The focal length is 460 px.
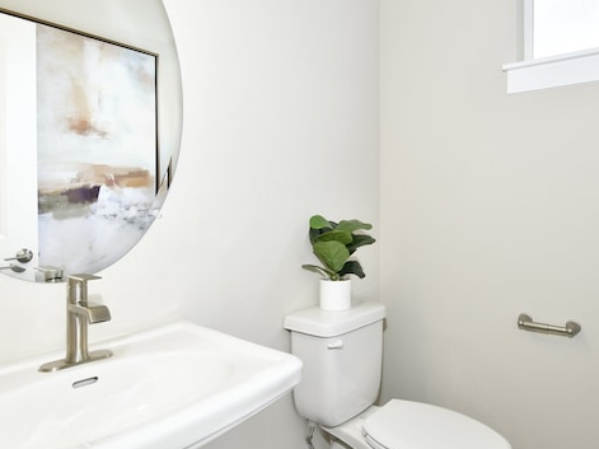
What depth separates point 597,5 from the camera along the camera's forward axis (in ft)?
4.89

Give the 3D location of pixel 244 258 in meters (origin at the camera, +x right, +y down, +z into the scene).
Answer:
(-0.17, 0.10, 1.41)

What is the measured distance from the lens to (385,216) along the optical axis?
6.49 feet

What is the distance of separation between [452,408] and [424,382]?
14 cm

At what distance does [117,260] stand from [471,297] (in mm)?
1270

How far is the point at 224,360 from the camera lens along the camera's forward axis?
3.25 ft

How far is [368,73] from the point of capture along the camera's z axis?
6.24ft

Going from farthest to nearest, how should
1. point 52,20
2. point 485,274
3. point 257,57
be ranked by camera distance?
point 485,274 > point 257,57 > point 52,20

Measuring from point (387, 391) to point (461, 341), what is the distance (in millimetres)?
445

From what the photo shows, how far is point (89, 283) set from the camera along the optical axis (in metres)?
1.07

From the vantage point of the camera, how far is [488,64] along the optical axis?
5.38 ft

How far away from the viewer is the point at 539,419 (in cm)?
159

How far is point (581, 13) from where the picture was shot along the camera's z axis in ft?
4.99

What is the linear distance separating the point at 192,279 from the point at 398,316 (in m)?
1.03

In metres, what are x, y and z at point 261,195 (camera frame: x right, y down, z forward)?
(-0.12, -0.09, 1.45)

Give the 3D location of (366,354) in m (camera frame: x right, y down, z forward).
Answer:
(0.23, 0.45, 1.58)

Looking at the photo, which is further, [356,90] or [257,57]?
[356,90]

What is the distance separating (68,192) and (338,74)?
3.62ft

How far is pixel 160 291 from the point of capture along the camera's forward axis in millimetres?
1195

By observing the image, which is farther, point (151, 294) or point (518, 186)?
point (518, 186)

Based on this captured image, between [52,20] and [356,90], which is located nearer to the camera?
[52,20]

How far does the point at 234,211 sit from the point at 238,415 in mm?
704

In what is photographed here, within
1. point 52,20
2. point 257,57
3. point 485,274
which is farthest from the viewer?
point 485,274
